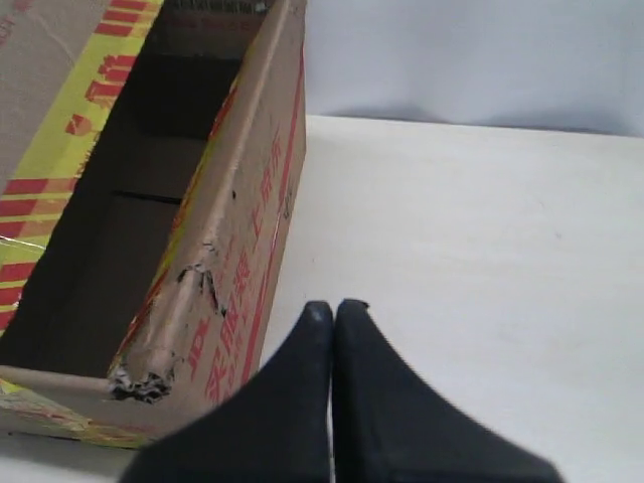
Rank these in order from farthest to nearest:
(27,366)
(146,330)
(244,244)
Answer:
(27,366), (244,244), (146,330)

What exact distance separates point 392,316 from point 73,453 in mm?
270

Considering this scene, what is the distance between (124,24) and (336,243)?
9.81 inches

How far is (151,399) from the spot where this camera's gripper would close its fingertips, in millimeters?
109

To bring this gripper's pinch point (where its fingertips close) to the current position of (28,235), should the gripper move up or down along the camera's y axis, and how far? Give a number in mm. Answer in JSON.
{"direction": "up", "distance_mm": 26}

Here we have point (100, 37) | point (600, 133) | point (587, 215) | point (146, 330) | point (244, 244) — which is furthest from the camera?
point (600, 133)

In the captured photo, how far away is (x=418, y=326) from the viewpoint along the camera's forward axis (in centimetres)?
42.0

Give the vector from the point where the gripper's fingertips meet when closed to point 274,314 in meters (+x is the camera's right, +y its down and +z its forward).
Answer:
(-0.042, 0.047, 0.310)

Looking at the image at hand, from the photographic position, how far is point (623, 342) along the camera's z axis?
40.6 centimetres

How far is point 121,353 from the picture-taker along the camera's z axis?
0.21m

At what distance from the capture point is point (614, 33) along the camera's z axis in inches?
17.60

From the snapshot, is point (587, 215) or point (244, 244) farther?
point (587, 215)

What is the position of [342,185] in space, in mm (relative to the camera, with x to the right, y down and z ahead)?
(22, -37, 504)

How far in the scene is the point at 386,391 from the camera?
7.6 cm

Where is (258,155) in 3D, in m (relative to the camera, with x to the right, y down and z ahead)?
(-0.037, -0.039, 0.294)

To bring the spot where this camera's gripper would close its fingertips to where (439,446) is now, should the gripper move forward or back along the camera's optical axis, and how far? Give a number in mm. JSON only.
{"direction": "back", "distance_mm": 61}

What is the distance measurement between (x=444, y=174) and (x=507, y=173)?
0.205 feet

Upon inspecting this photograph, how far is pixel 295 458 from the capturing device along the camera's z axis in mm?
55

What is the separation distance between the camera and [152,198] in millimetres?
500

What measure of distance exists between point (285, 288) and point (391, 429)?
15.10 inches

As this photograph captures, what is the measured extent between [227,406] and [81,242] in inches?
17.06

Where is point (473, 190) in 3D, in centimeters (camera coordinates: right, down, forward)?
(15.1, -3.1, 49.3)

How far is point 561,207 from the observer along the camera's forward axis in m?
0.48

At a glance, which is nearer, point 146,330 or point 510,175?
point 146,330

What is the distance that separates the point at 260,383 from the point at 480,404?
35.4 cm

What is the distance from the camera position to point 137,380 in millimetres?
194

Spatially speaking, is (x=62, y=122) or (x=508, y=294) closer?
(x=62, y=122)
